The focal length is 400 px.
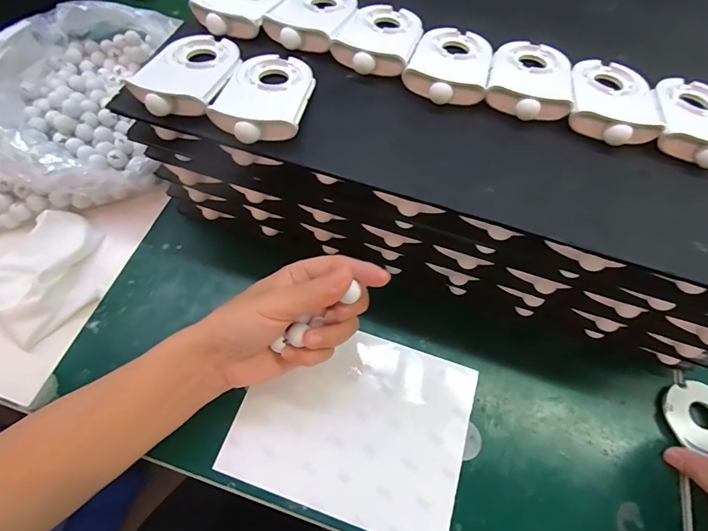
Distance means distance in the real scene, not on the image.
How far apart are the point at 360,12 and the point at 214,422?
34.4cm

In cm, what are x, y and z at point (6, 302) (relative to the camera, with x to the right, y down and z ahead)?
(-27.5, 2.9, 31.8)

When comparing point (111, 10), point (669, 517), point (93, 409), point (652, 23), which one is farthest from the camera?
point (111, 10)

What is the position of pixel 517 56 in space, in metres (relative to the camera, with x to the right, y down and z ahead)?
(0.125, -0.160, 0.308)

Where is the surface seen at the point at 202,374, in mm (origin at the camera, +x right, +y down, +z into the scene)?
(-101, 73, 268)

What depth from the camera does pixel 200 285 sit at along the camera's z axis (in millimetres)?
366

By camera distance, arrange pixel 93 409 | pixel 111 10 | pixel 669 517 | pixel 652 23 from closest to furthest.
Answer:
pixel 93 409 → pixel 669 517 → pixel 652 23 → pixel 111 10

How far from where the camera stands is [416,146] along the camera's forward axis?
0.275 metres

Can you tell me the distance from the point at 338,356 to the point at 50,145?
32.7 cm

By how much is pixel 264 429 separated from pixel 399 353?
12.3 cm

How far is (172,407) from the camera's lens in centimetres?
27.1

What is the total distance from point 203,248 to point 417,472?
0.270m

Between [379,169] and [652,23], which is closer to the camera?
[379,169]

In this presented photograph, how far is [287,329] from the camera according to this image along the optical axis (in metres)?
0.275

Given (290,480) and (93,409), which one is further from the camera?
(290,480)

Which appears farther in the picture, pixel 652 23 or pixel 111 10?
pixel 111 10

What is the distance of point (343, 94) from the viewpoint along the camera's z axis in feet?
0.954

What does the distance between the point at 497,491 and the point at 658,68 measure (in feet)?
1.136

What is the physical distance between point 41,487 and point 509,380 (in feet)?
1.112

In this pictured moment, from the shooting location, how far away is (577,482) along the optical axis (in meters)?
0.299

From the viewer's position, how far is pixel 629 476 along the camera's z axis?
30.2 cm

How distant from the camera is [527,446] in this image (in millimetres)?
310

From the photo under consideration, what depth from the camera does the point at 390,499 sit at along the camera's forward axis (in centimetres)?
28.7
